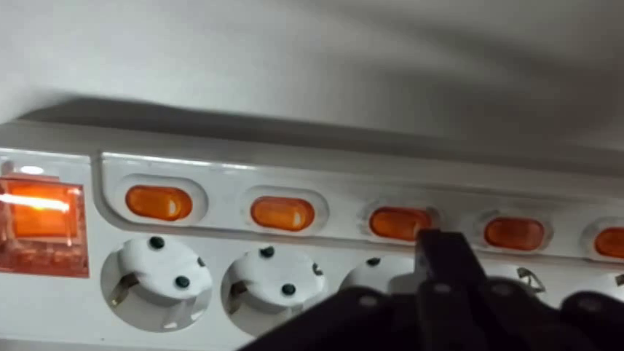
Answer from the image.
> Estimate the distance that separates the large lit switch at column 39, row 212 and the white power strip at column 169, row 306. [inches]
2.3 in
> Is the spot at column 582, row 108 less than 10 in away from where the picture was taken?
yep
> How far away from the viewer does the spot at column 51, row 347 sit? [inches]
9.8 in
> Measure the straight-line distance from the spot at column 582, row 108 to the spot at column 510, row 188. [inches]
2.2 in
